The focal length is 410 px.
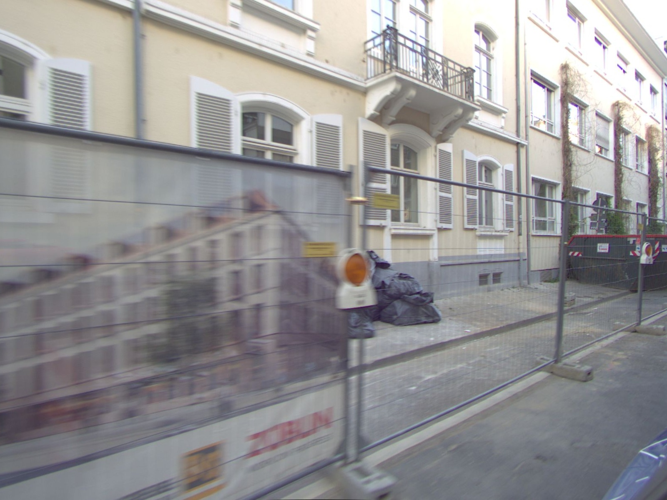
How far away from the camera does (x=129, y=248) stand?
1773 mm

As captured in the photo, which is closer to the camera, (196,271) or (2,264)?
(2,264)

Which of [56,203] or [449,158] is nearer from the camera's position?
[56,203]

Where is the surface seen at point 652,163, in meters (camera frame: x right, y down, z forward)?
(20.38, -5.34, 27.10)

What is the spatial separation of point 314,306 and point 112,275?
18.1 ft

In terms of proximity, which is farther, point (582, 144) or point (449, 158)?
point (582, 144)

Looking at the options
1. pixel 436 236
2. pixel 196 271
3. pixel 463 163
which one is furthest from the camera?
pixel 463 163

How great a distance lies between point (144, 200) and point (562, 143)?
19.1 m

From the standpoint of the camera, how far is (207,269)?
200cm

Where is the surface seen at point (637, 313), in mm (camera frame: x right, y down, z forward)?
(6362, 1290, 8886)

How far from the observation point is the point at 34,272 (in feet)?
5.08

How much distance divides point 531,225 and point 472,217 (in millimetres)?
4255

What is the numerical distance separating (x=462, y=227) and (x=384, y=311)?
4.98 meters

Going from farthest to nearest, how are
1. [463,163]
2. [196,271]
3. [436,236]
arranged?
[463,163], [436,236], [196,271]

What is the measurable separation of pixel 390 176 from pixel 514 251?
6.59 metres

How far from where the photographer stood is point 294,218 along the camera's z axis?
2.38m

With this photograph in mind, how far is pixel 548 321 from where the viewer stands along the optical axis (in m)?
8.36

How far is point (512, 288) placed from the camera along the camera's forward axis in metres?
13.1

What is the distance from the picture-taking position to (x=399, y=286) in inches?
313

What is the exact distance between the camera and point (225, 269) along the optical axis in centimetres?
204

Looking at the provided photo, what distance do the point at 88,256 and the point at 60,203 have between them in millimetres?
227

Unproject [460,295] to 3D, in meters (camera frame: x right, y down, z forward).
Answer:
(3.43, 1.17, 11.32)

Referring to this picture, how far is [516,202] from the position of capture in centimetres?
1410
